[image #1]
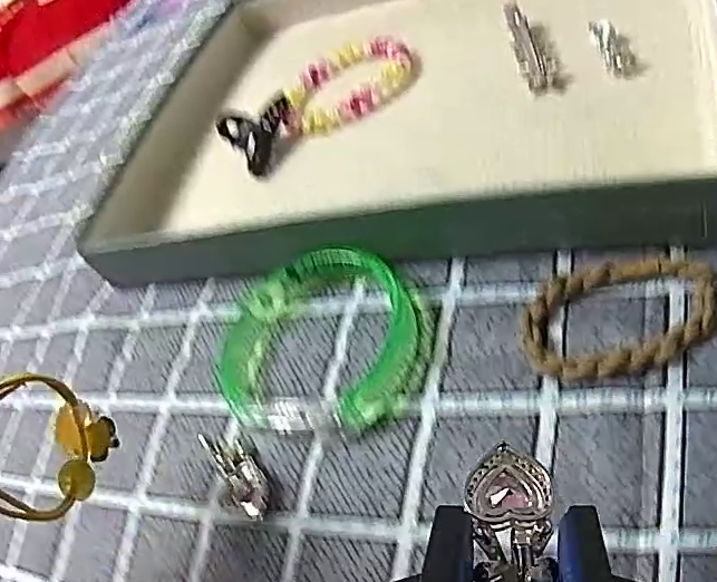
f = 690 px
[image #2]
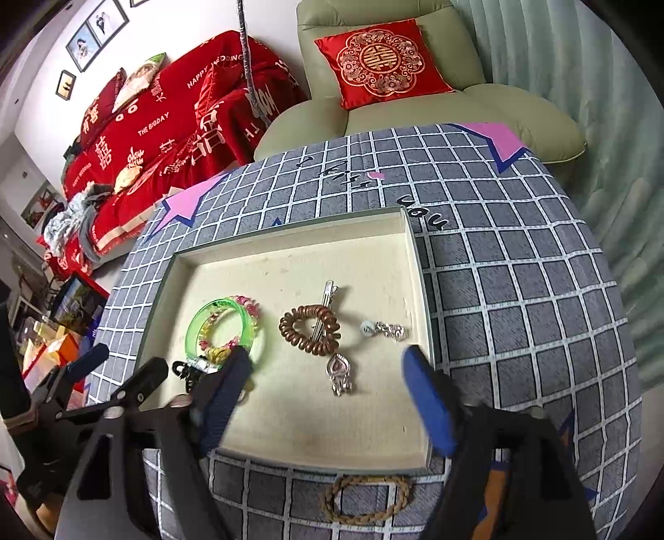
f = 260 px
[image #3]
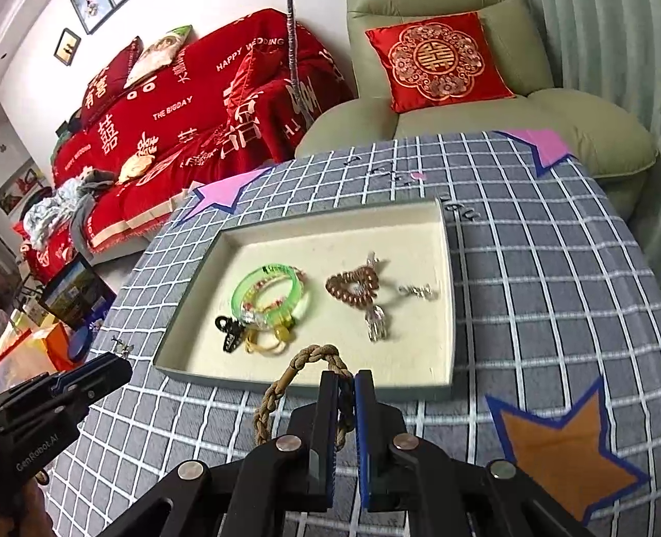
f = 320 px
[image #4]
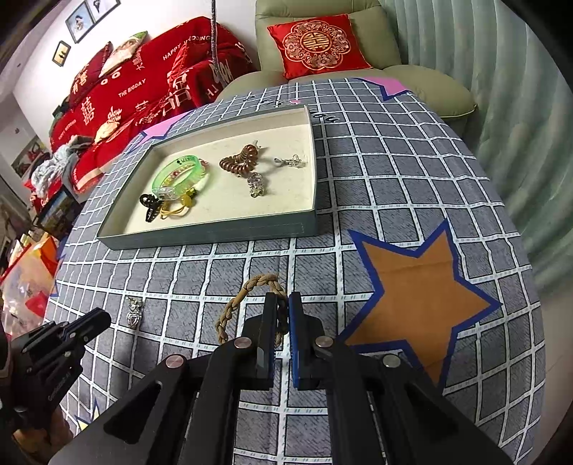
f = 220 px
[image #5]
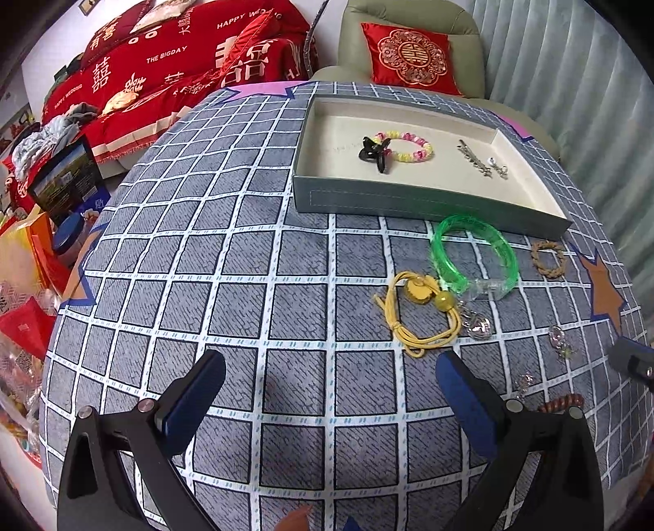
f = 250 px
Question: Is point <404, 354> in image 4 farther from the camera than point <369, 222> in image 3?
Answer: no

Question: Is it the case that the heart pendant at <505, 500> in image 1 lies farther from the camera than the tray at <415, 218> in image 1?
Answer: no

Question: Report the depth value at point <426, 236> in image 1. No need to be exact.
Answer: about 24 cm

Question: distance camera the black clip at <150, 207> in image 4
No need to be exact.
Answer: about 25 cm

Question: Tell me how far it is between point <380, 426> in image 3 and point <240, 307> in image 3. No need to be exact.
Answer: about 27 cm

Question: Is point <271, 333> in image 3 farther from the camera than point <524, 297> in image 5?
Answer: yes

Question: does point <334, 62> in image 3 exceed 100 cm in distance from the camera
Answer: yes

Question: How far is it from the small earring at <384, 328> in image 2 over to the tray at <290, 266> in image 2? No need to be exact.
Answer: about 12 cm

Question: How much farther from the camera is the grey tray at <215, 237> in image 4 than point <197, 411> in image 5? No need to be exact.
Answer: 13 cm

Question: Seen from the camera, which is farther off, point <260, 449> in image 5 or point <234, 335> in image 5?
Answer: point <234, 335> in image 5

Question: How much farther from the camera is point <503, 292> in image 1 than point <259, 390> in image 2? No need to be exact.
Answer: 3 cm

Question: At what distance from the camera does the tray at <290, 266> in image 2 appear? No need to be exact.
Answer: about 26 cm

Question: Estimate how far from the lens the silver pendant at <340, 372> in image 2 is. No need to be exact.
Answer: about 19 cm

